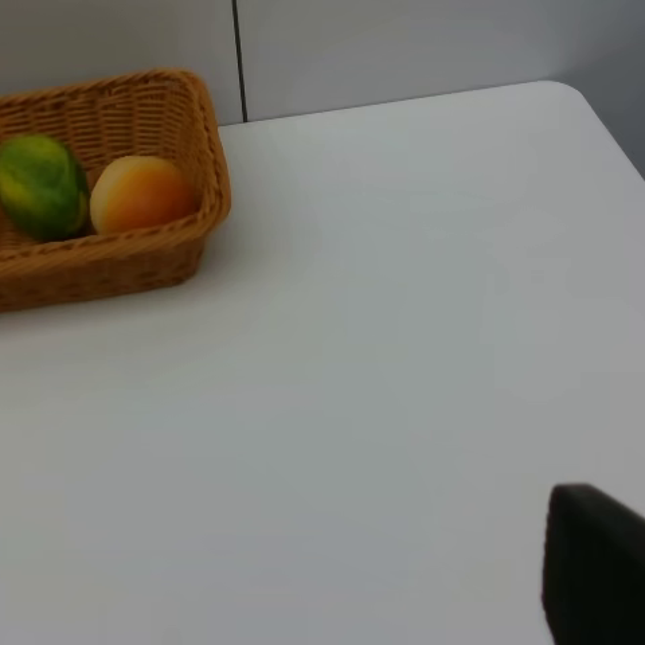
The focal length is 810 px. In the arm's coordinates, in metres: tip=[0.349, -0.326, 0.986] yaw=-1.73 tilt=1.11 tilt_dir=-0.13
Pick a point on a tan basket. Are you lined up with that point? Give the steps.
Tan basket: pixel (22, 274)
Spot straight below the gripper: below the image
Gap right in the image: about -0.150 m
Gap up in the image: about 0.295 m
Image right, in the arm's axes = (cos(yaw), sin(yaw)) = (cos(-1.73), sin(-1.73)) = (-0.159, -0.987)
Image up, in the arm's axes = (-sin(yaw), cos(yaw)) = (0.987, -0.159)
Move = gap right * image right + gap up * image up = -0.150 * (-0.159, -0.987) + 0.295 * (0.987, -0.159) = (0.315, 0.101) m
New position = tip + move = (0.349, -0.326) + (0.315, 0.101) = (0.664, -0.225) m
Distance to move = sqrt(0.315^2 + 0.101^2) = 0.331 m
Lined up (within 0.02 m)? 0.331 >= 0.02, so no
